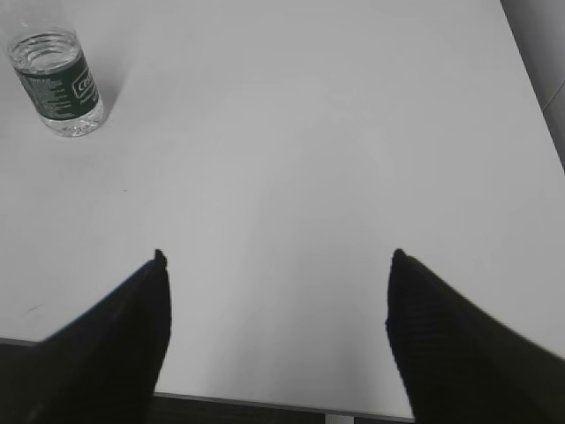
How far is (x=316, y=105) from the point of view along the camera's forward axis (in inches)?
18.71

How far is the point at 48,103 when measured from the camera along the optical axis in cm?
38.5

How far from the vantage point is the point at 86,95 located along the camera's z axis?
0.40 m

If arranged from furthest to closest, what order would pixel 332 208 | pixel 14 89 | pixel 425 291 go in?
pixel 14 89 > pixel 332 208 > pixel 425 291

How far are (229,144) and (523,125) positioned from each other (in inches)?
12.63

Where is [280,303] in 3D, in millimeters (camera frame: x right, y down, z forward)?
(-3, 85, 345)

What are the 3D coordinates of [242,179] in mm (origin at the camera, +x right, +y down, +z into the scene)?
(-40, -15, 412)

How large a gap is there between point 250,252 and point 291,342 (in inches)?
3.24

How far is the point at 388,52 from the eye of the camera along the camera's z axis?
53.7 cm

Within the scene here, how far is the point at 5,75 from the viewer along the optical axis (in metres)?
0.47

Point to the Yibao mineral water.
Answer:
(58, 81)

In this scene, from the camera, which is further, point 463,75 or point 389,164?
point 463,75

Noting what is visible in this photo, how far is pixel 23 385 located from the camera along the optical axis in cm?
6.6

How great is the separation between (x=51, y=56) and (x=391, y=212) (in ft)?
1.05

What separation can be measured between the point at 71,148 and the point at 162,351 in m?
0.36

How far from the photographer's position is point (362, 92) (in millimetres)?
492

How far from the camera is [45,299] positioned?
0.34 m

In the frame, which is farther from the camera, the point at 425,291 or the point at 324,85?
the point at 324,85
